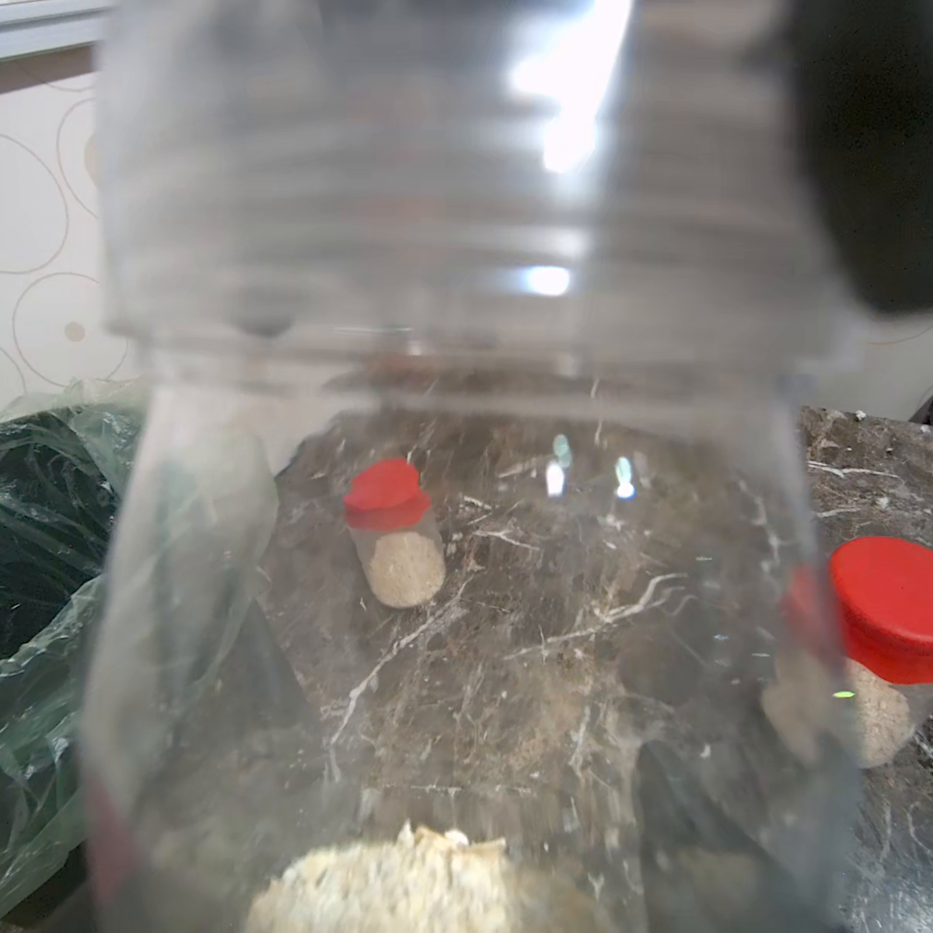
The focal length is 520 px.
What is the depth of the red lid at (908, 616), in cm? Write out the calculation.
Real span ≈ 7.0 cm
Opposite edges: (908, 542), (908, 683)
Apparent span = 683 - 542 = 141 px
Distance from the camera = focal length · real span / apparent span = 520 · 7.0 / 141 = 25.8 cm
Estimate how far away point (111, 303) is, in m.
0.545
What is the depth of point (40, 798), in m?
0.184
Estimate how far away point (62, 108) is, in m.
0.475
